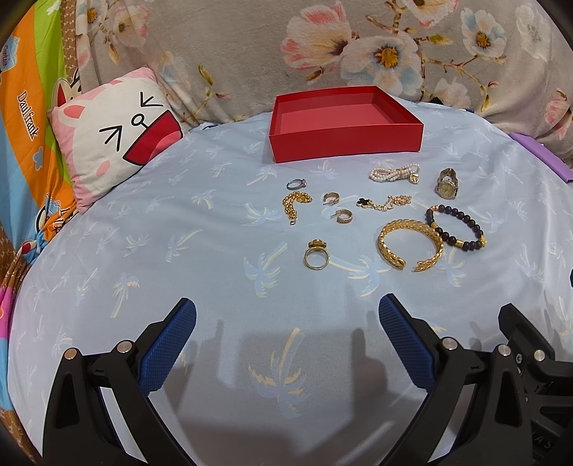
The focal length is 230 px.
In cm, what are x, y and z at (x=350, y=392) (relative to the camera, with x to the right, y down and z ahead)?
(3.7, 9.2, 10.3)

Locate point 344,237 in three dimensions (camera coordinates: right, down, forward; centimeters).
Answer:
(5.2, 0.4, 20.0)

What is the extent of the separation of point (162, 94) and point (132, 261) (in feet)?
1.84

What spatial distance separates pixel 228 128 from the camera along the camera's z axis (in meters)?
0.49

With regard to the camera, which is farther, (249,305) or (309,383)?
(249,305)

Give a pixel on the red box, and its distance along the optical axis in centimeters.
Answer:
(344, 139), 30.5 centimeters

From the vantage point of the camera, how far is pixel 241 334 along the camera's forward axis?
14.4 centimetres

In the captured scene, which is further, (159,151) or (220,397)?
(159,151)

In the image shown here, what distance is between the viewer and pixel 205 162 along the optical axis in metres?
0.40

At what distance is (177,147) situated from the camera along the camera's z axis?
482 millimetres

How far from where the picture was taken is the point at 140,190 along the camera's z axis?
0.37 m

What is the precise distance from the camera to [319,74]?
47.4cm

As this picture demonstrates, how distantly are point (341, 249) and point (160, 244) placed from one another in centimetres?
19.6

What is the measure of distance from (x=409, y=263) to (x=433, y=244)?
3.6cm

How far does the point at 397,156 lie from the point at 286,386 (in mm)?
329

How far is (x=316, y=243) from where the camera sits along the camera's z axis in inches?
7.58

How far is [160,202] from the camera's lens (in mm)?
311
